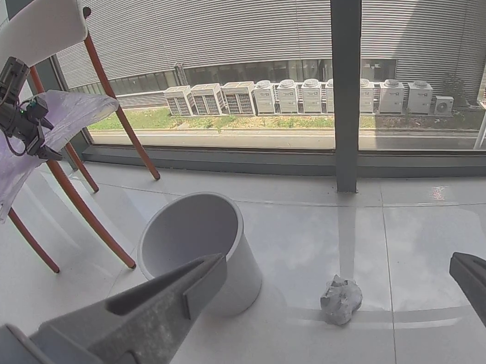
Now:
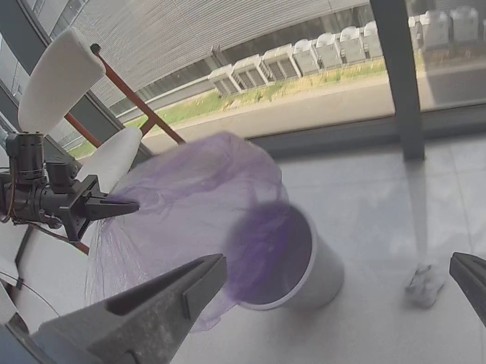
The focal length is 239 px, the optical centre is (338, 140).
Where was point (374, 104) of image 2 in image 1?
[318, 142]
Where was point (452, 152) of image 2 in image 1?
[383, 190]
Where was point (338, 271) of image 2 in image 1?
[258, 280]
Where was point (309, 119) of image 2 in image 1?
[256, 140]
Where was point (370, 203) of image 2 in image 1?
[298, 224]
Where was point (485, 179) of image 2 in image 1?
[408, 216]
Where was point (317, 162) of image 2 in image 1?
[255, 182]
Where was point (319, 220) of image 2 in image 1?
[246, 233]
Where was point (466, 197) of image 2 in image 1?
[389, 229]
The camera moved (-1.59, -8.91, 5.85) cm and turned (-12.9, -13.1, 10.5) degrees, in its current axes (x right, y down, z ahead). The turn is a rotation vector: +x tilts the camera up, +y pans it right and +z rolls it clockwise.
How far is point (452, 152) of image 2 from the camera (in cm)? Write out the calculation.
Match in image 1: (383, 190)
Lens distortion: too large to triangulate
Depth ≈ 70.2 cm
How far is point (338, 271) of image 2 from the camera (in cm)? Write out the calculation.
Match in image 1: (258, 280)
Lens distortion: too large to triangulate
Depth ≈ 53.2 cm
